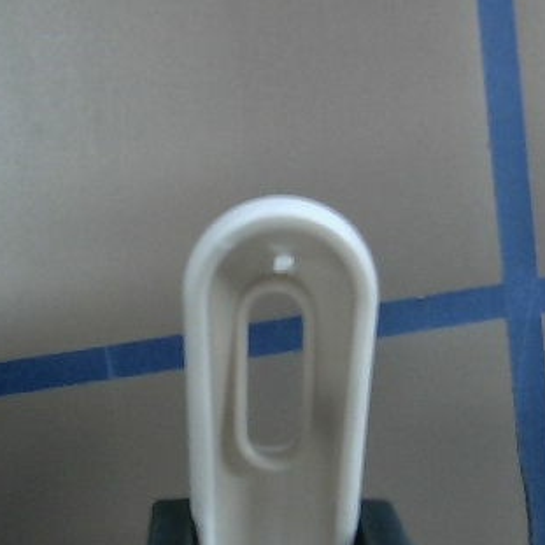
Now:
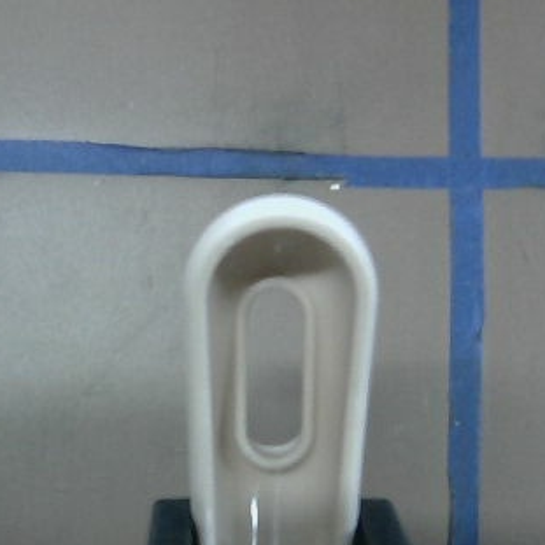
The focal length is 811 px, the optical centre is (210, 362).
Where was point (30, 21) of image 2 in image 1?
out of view
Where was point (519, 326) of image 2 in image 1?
out of view
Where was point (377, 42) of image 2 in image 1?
out of view
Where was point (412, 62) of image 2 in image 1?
out of view
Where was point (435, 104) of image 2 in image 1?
out of view
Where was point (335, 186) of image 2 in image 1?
out of view
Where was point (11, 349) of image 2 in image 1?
out of view
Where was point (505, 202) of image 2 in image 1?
out of view
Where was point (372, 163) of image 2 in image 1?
out of view
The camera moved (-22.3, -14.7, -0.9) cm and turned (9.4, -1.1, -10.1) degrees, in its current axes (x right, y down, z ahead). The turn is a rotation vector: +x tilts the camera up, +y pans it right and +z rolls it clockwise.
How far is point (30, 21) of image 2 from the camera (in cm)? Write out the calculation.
In image 1: out of view, so can't triangulate
Estimated depth ≈ 26.1 cm
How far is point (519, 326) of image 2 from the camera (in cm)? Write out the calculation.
In image 1: out of view, so can't triangulate
Estimated depth ≈ 24.9 cm
